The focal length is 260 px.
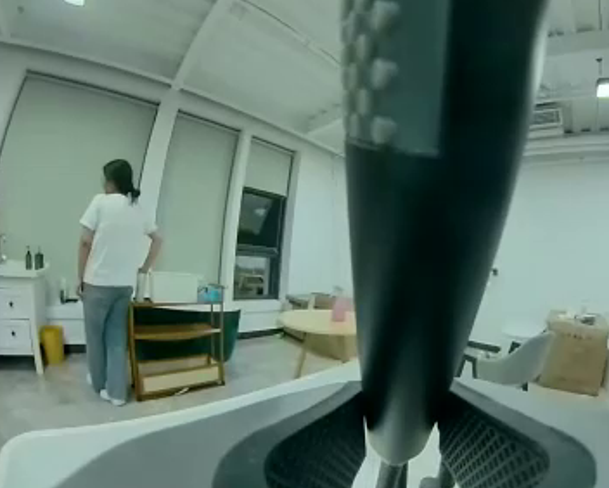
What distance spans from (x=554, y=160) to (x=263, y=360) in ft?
12.777

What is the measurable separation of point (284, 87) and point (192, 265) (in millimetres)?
2116

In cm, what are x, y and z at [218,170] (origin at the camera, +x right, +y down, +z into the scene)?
(-100.6, -83.8, 310.8)

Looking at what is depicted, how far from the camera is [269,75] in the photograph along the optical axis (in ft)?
8.223

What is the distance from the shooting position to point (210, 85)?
2689 millimetres

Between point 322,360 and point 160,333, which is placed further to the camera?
point 322,360

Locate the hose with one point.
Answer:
[388,481]

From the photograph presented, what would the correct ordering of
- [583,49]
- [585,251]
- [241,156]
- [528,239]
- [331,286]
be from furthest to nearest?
[331,286], [241,156], [528,239], [585,251], [583,49]

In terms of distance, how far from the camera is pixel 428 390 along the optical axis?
0.062 meters

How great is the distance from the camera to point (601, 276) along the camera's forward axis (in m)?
1.547

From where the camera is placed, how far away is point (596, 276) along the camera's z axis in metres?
1.595

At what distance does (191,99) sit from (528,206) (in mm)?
3986

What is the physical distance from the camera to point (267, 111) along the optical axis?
3.091 meters

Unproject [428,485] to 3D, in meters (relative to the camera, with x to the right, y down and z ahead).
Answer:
(0.190, 0.448, 0.331)

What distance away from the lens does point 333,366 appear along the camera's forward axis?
2396mm

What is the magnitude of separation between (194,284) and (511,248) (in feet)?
10.542

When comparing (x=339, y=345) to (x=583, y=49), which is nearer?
(x=583, y=49)

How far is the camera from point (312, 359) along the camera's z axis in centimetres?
257.7
